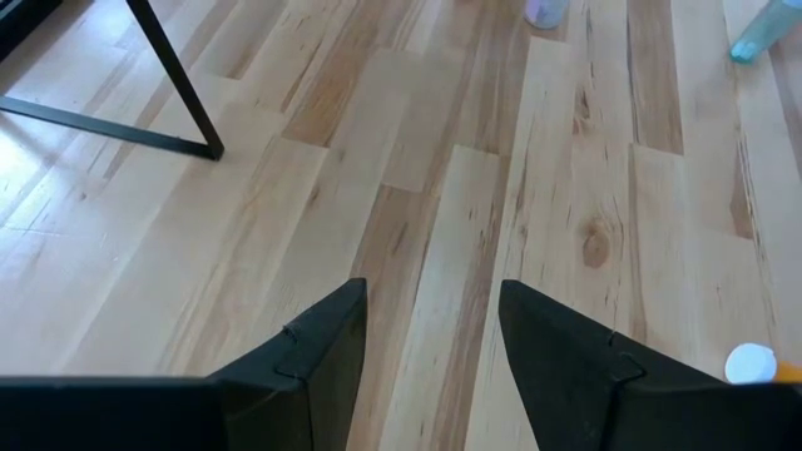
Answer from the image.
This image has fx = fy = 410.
Prompt: Is the horizontal gap from the pale teal bottle at pixel <772, 29> to the right edge bigger than half the image width?
Response: No

Prompt: To tow the pale teal bottle at pixel <772, 29> further from the centre of the photo, which side of it should the rope be tied to, right or left?
Response: Right

Prompt: A graduated filter darkens the photo progressively toward its top edge. Which of the pale teal bottle at pixel <772, 29> or the white cap at pixel <749, 368> gets darkened more?
Response: The pale teal bottle

Prompt: Does the white cap at pixel <749, 368> miss out on being the less distant of it and the pale teal bottle at pixel <772, 29> from the lens?
Response: No

Prompt: Which of the white cap at pixel <749, 368> or the pale teal bottle at pixel <772, 29> could the wrist camera touch with a shorter straight move?
Response: The white cap

Prompt: If objects in the photo were listed from top to bottom, which of the white cap at pixel <749, 368> or the pale teal bottle at pixel <772, 29> would come later?
Response: The white cap

